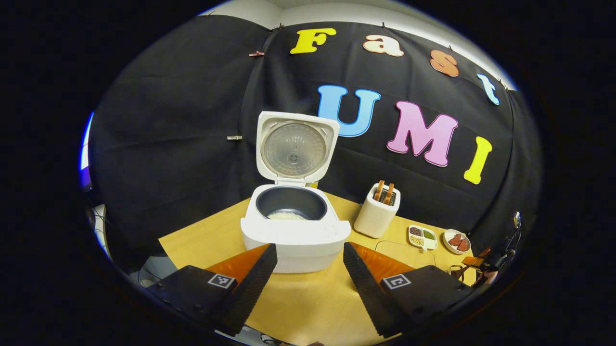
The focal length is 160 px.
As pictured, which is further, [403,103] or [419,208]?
[419,208]

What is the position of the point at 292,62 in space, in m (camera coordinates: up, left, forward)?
(0.804, 0.102, 0.695)

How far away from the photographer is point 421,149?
592mm

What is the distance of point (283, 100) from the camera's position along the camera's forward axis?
78.3cm

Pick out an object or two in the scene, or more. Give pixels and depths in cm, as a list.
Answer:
- little white rice (287, 216): 51.5 cm
- white rice cooker (295, 236): 26.1 cm

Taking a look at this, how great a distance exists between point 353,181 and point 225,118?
861 millimetres

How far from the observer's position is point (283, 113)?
0.40 meters

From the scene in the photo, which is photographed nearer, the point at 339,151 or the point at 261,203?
the point at 261,203

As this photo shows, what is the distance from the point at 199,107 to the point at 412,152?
3.731ft

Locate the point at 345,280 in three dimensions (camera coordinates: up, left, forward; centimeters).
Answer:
(-32.6, -10.1, 32.6)

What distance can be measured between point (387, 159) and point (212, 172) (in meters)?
1.00

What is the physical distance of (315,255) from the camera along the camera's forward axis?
0.889ft

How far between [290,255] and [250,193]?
846 mm

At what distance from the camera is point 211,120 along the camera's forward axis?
0.71m

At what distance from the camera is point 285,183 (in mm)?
516

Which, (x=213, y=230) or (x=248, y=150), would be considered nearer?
(x=213, y=230)

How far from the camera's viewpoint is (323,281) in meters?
0.32

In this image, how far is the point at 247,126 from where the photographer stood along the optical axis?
88.8 cm
